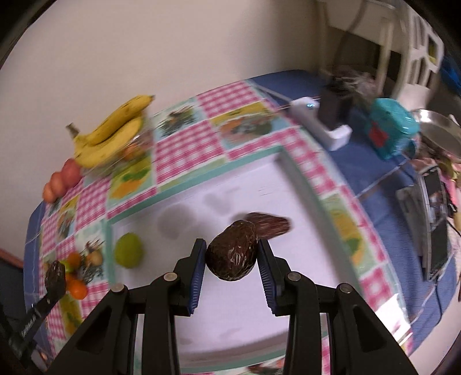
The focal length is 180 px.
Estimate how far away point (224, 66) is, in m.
0.352
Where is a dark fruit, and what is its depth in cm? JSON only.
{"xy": [231, 254], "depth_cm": 10.0}
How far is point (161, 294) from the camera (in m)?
0.061
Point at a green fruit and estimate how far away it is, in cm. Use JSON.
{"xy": [128, 251], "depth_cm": 19.4}
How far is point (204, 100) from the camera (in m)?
0.369
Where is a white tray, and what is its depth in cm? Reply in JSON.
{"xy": [232, 328], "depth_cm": 16.1}
